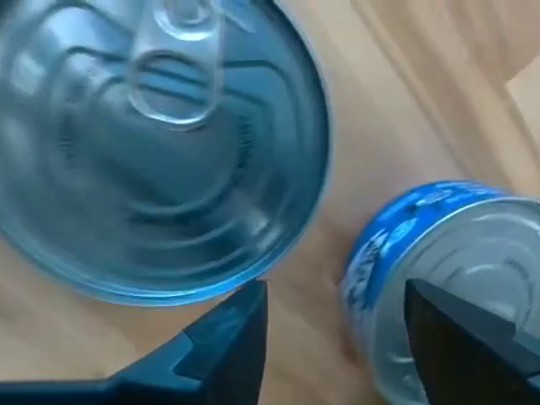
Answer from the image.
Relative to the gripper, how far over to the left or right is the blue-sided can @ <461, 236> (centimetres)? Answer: 4 centimetres right
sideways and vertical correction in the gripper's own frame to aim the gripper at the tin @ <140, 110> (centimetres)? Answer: 6 centimetres left; 5 centimetres up
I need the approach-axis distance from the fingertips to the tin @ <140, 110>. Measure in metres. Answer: around 0.03 metres
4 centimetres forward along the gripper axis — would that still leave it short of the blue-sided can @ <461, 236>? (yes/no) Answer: no
